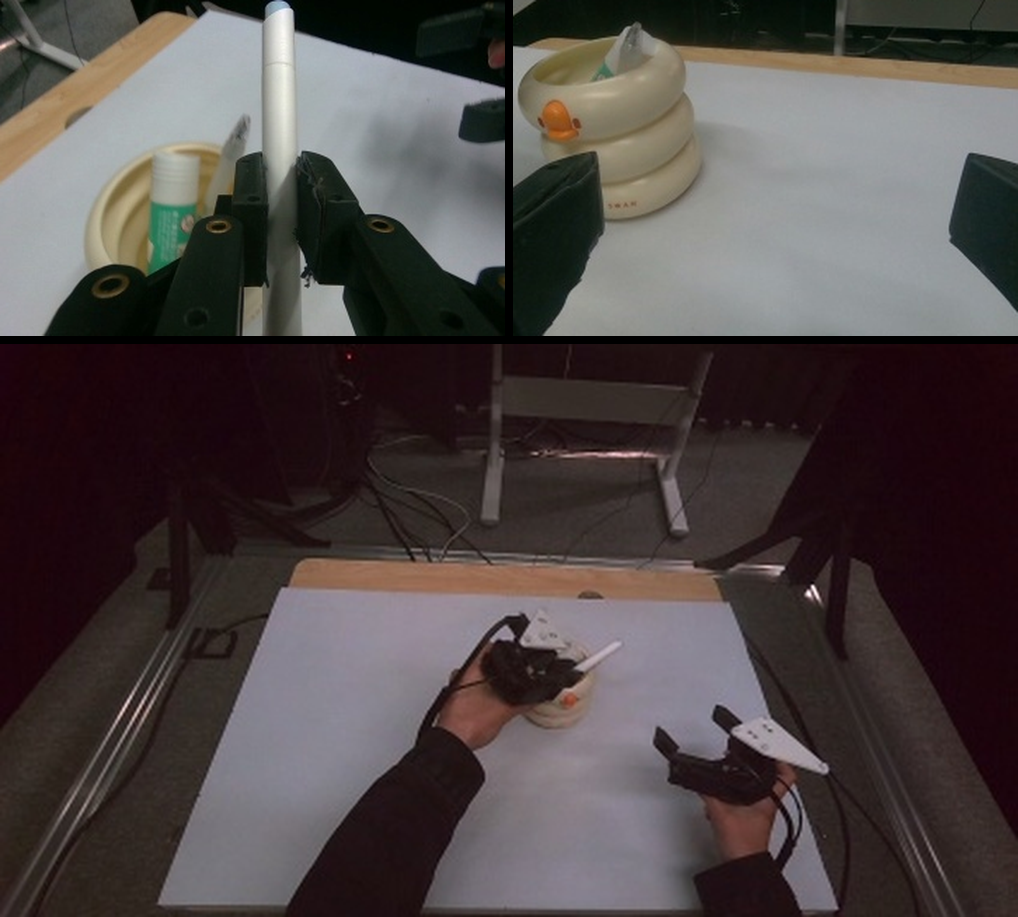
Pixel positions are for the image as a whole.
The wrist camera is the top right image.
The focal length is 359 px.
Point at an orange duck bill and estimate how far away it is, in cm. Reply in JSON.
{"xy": [558, 122], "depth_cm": 18.7}
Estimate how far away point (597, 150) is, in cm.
20.7
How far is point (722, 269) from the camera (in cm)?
20.5
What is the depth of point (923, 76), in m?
0.41
